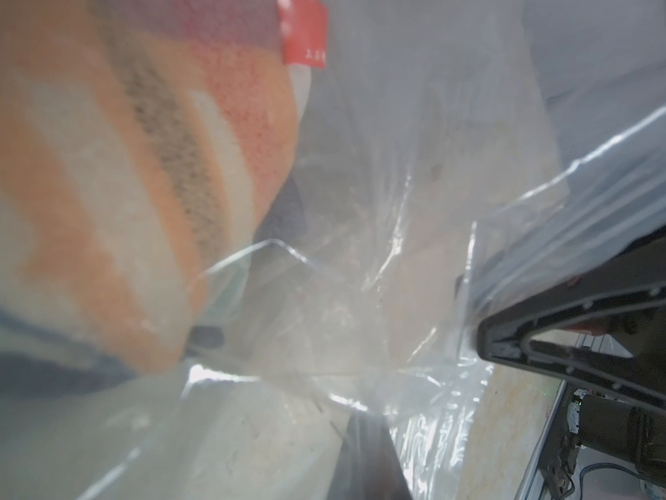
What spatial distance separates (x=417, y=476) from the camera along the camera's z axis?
0.20 metres

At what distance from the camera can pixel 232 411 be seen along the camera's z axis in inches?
5.89

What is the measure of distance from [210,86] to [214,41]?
11mm

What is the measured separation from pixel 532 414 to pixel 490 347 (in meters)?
0.30

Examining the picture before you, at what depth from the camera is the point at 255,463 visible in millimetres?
151

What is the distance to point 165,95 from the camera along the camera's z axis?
73 mm

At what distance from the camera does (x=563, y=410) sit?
0.33 m

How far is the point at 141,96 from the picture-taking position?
0.231ft

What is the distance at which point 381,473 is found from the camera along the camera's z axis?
0.213 ft

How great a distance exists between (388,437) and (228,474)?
0.369 feet

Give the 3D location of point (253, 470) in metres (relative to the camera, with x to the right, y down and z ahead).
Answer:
(-0.042, 0.110, 0.150)

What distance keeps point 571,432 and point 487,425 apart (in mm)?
173

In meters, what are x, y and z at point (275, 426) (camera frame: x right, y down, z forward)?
(-0.032, 0.093, 0.158)

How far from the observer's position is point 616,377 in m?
0.09

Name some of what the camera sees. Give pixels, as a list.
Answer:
- orange-and-white striped folded towel (79, 173)
